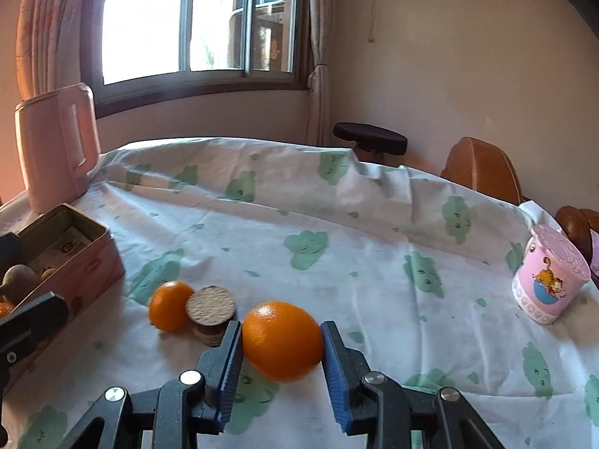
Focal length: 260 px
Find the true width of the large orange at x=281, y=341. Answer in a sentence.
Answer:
The estimated width of the large orange at x=281, y=341 is 3.4cm.
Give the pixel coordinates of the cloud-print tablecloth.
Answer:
x=361, y=240
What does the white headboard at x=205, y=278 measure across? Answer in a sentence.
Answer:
There isn't a white headboard in this view.
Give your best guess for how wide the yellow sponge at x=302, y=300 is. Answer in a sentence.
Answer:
I'd need a view that shows the yellow sponge, and this one doesn't.
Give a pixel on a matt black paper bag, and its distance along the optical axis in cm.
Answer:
I don't see the matt black paper bag anywhere in the frame.
